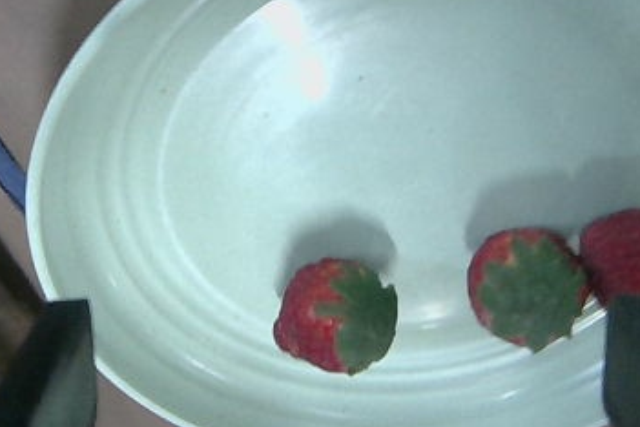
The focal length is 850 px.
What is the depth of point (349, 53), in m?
0.200
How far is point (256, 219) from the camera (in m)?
0.233
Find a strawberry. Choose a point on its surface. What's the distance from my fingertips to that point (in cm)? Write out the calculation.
Where the fingertips would meet: at (346, 315), depth ≈ 15.9 cm
Strawberry: at (338, 312), depth ≈ 23.4 cm
Forward = object depth - fingertip depth = 23.4 - 15.9 = 7.5 cm
Right of the fingertips ≈ 0.3 cm
Down from the fingertips ≈ 1.8 cm
Straight-line distance = √(forward² + right² + down²) = √(7.5² + 0.3² + 1.8²) = 7.7 cm
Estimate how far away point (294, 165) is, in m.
0.221
